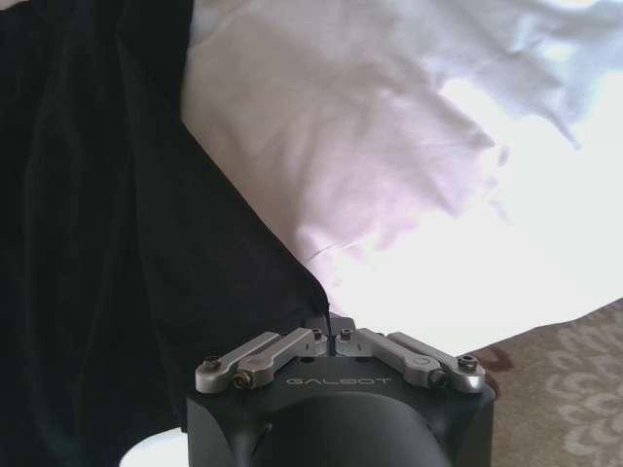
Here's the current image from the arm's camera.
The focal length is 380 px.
Between point <274, 185> and point <201, 18>, the object deeper in the scene is point <201, 18>.
Point <44, 122> appears at a camera distance of 33.7 cm.
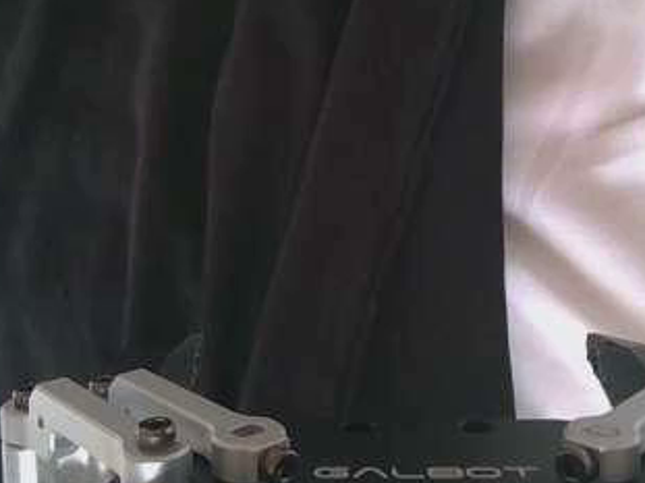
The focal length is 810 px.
Between point <291, 394> and point <137, 154>, the object deeper in the scene is point <137, 154>.
Point <281, 233> appears at a camera distance of 30.4 cm.
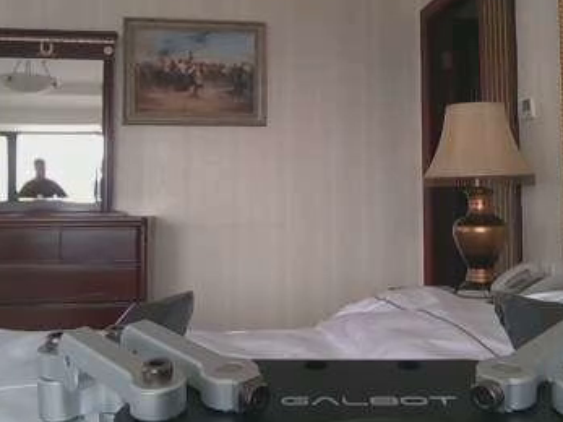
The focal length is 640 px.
Between point <398, 218> and point <474, 283>, the object deeper in the scene is point <398, 218>.
Point <524, 213> appears at a camera distance of 255.5 cm.
